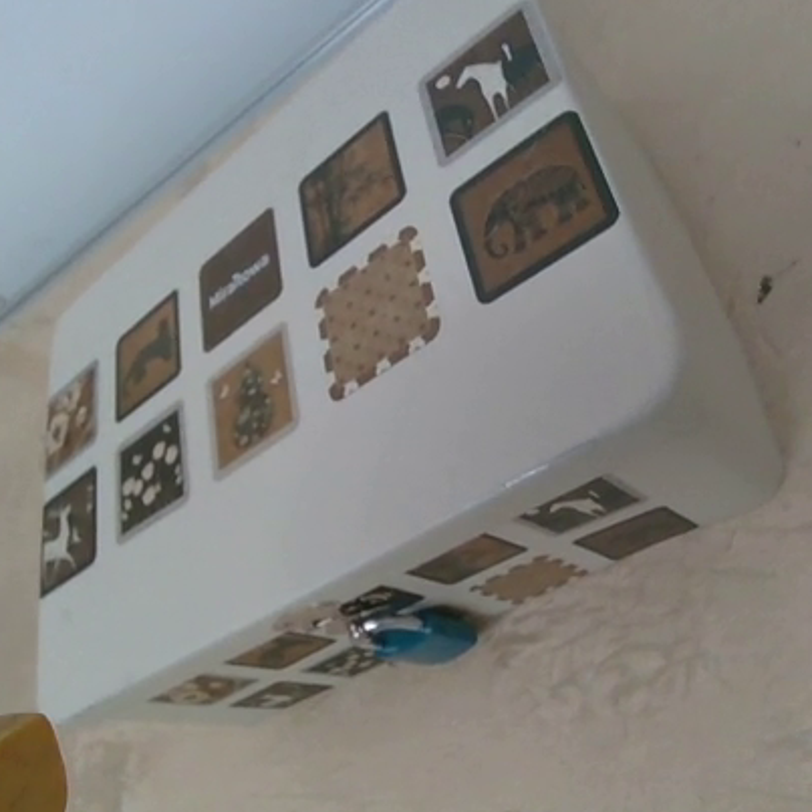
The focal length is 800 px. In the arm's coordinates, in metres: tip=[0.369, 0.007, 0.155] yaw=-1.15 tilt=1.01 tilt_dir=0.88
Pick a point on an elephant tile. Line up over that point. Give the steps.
Elephant tile: pixel (545, 198)
Spot straight below the gripper: (787, 773)
Offset right in the picture ≈ -0.014 m
Offset up in the picture ≈ 0.128 m
Picture right, in the arm's axes = (cos(yaw), sin(yaw)) = (cos(-1.15), sin(-1.15)) = (0.408, -0.913)
Picture up, in the arm's axes = (-sin(yaw), cos(yaw)) = (0.913, 0.408)
Move = offset right * picture right + offset up * picture up = -0.014 * (0.408, -0.913) + 0.128 * (0.913, 0.408) = (0.111, 0.065) m
New position = tip + move = (0.369, 0.007) + (0.111, 0.065) = (0.480, 0.072) m
Distance to move = sqrt(0.111^2 + 0.065^2) = 0.129 m
Lined up before moving (within 0.02 m)? 0.129 >= 0.02, so no
